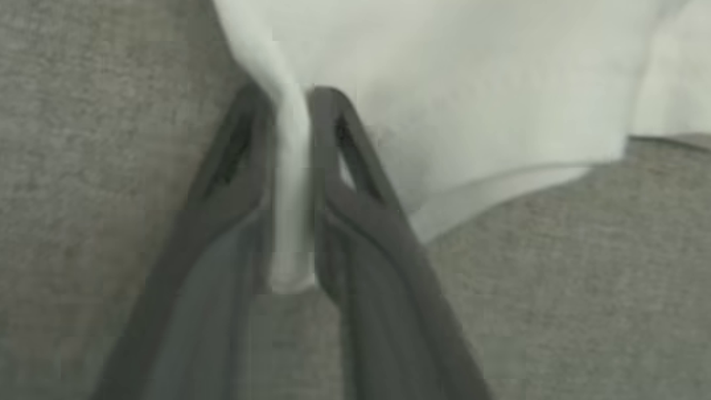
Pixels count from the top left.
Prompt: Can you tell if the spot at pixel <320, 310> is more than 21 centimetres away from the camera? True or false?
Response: False

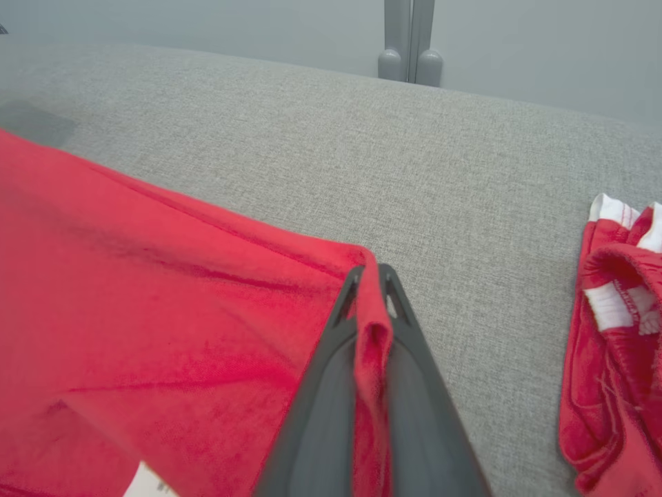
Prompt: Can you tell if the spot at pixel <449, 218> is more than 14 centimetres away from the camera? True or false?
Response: True

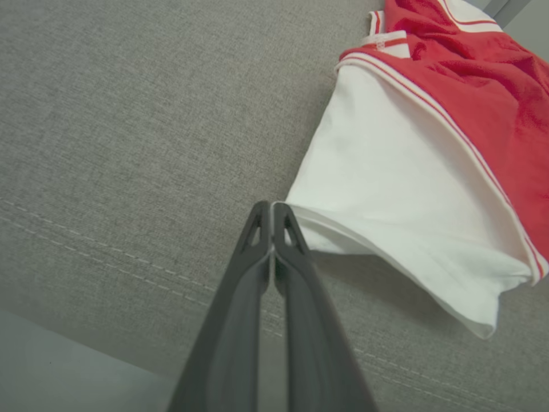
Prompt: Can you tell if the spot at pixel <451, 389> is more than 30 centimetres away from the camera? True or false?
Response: False

